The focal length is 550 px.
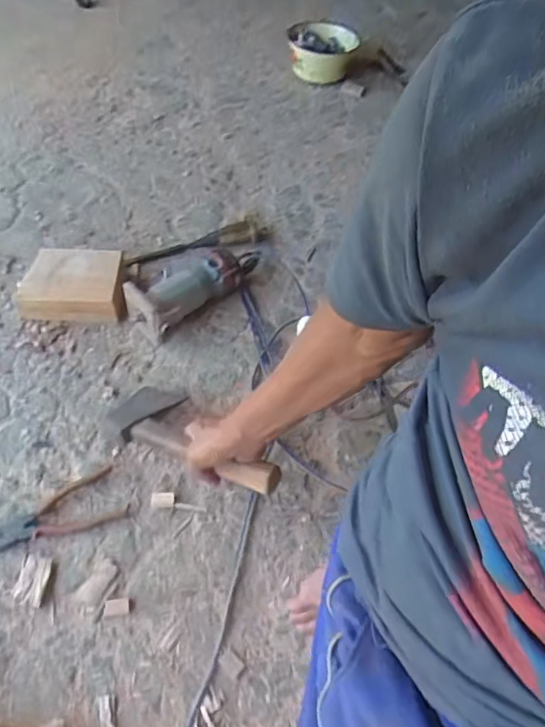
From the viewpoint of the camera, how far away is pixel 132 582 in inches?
28.38

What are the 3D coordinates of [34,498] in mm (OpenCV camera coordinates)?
(-343, 195, 781)

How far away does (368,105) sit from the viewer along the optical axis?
1.42 metres

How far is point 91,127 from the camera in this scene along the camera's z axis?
129.2 centimetres

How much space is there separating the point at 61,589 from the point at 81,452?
7.86 inches

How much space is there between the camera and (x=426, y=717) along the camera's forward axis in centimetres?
39.8

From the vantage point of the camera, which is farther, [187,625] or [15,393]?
[15,393]

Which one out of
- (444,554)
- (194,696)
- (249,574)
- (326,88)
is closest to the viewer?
(444,554)

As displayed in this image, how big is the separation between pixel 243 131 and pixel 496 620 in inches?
48.90

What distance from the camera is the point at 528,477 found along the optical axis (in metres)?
0.26

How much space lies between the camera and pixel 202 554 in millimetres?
750

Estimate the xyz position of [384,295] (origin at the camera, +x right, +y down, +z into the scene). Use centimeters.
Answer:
(7.1, -4.3, 34.8)

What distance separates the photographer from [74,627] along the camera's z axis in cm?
68.7

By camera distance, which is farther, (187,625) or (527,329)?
(187,625)

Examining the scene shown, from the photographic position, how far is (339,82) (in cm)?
143.8

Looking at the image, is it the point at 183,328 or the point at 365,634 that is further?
the point at 183,328

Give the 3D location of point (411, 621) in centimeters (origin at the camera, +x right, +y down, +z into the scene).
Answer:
(9.8, 18.2, 38.4)

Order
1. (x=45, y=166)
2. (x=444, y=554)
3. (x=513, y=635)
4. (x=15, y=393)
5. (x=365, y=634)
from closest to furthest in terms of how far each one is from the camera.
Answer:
(x=513, y=635), (x=444, y=554), (x=365, y=634), (x=15, y=393), (x=45, y=166)

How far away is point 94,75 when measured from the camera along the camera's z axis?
1380 millimetres

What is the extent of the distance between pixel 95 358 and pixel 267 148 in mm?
679

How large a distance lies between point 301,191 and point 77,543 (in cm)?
84.6

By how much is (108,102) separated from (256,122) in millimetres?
371

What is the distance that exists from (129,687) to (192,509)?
232 mm
